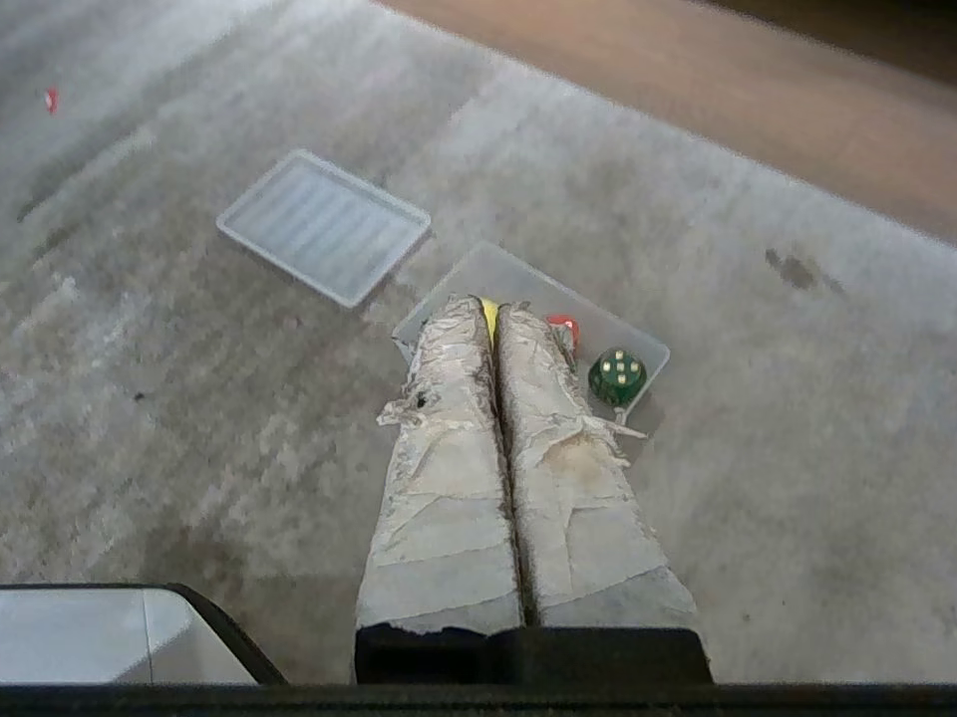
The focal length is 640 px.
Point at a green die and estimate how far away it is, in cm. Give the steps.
Position in the image: (616, 376)
Opposite edges: (601, 402), (633, 354)
Size in the image = √((633 - 601)² + (402 - 354)²) = 58 px
True size ≈ 6.4 cm
Depth = focal length × true size / size in the image = 640 × 6.4 / 58 = 70.6 cm
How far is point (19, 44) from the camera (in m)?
1.213
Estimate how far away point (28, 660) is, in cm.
43.0
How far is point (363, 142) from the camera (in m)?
0.998
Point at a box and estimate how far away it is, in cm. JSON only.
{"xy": [640, 344], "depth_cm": 73.3}
